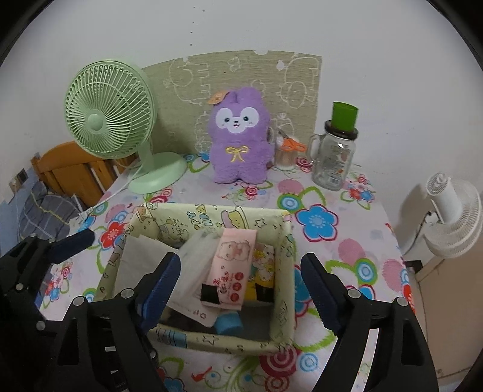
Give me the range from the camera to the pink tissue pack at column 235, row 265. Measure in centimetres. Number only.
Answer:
18.0
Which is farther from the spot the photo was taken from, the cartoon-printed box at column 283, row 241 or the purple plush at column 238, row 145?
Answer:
purple plush
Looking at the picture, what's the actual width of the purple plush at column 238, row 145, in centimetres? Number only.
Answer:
12.6
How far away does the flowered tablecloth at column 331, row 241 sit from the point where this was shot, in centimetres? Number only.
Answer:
28.9
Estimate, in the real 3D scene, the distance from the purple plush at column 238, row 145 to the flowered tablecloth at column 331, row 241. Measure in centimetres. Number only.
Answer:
25.6
